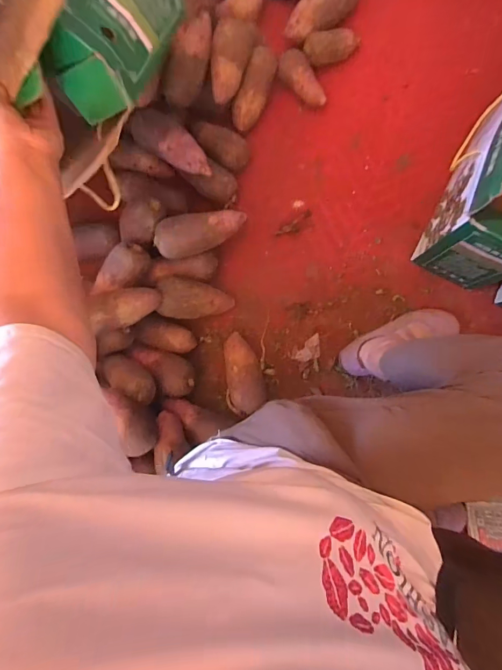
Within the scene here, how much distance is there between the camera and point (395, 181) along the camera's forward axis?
0.812 m

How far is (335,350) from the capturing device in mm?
812

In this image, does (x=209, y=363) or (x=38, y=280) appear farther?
(x=209, y=363)

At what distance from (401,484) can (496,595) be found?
0.797 feet

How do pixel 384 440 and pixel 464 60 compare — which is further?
pixel 464 60

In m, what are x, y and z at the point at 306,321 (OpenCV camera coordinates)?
(0.114, -0.028, 0.817)

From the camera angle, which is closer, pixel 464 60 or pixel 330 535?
pixel 330 535

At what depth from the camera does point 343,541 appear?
0.280 meters

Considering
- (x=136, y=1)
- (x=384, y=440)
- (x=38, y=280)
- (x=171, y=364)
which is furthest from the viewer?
(x=171, y=364)

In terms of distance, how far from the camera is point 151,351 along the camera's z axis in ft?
2.541

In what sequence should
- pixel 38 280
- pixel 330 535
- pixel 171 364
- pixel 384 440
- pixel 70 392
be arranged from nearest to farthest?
pixel 70 392
pixel 330 535
pixel 38 280
pixel 384 440
pixel 171 364

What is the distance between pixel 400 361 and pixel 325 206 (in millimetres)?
386

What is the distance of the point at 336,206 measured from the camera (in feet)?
2.729

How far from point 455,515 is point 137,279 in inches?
29.10

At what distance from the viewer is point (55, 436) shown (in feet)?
0.693

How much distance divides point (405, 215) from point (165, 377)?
0.578 m

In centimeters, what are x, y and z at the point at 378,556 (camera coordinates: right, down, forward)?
(9.5, 16.5, 29.7)

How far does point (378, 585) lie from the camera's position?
11.10 inches

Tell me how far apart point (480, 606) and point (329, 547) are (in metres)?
0.385

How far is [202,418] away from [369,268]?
45.4cm

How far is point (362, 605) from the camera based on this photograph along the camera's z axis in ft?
0.863

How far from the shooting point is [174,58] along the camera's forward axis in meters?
0.729

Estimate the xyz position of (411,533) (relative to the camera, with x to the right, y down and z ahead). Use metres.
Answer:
(0.160, 0.198, 0.399)
